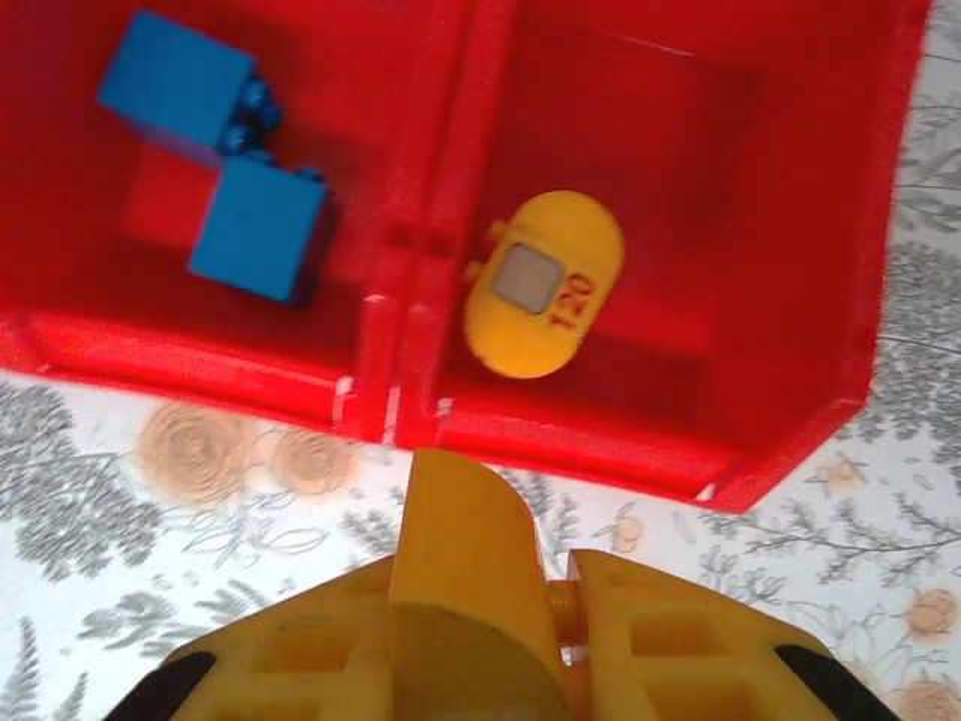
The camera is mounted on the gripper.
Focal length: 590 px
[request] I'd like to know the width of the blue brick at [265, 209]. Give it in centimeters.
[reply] Close to 3.2 cm.
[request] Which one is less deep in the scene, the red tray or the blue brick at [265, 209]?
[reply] The blue brick is the nearer one.
